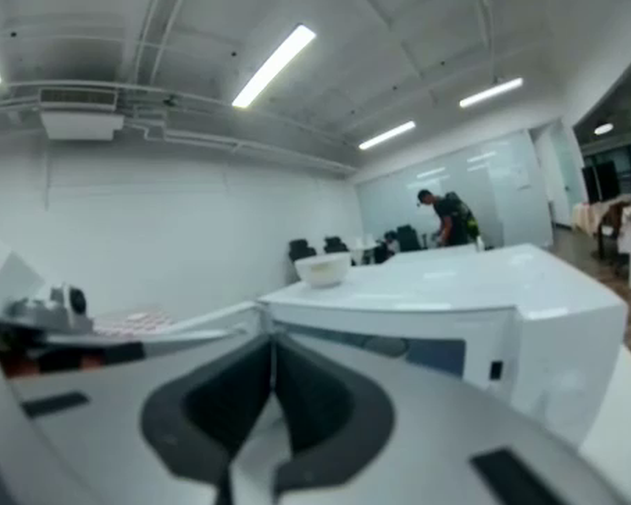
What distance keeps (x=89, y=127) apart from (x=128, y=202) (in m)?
1.10

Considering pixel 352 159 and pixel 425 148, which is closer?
pixel 425 148

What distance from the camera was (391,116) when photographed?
444.2 centimetres

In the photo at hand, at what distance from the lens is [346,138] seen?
5140 millimetres

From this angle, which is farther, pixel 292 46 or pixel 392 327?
pixel 292 46

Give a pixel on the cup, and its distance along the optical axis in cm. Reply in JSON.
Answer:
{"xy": [323, 269], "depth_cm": 33.4}

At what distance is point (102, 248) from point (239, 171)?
2486 millimetres

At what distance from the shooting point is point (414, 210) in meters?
4.77

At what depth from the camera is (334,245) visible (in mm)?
3775

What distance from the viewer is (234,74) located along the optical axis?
230.2 centimetres

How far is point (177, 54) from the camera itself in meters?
1.58

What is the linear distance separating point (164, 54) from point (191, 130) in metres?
1.14

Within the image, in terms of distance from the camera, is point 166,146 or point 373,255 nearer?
point 166,146

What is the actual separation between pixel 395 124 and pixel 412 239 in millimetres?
2767

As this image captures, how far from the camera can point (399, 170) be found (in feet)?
15.99

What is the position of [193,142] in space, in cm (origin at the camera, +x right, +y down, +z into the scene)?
(-169.5, -158.1, 241.6)

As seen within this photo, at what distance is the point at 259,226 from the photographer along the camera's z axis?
137.77 inches

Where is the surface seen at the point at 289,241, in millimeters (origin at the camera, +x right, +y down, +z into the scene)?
(-479, -209, 3935)
